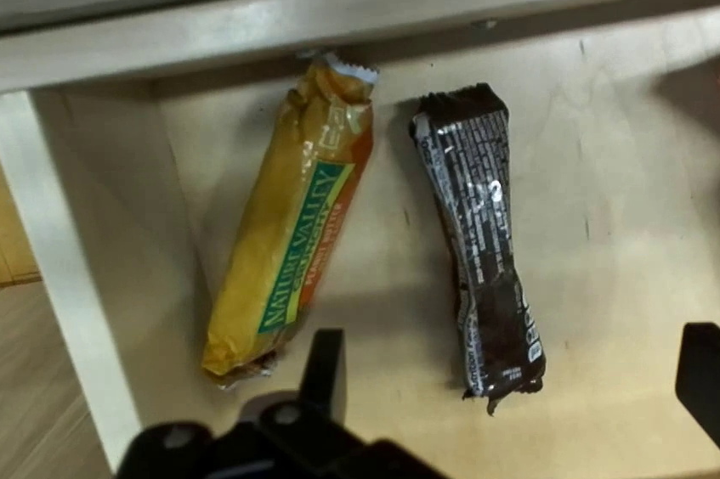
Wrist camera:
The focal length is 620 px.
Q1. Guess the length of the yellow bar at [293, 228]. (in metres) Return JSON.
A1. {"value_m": 0.125}

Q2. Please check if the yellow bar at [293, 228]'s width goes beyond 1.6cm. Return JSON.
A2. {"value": true}

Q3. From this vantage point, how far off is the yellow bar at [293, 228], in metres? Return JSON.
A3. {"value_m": 0.212}

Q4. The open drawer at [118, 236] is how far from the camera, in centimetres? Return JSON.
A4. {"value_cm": 18.3}

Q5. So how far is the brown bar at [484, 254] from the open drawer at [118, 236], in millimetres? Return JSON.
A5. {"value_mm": 112}

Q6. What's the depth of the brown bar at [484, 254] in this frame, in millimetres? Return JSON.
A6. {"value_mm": 200}

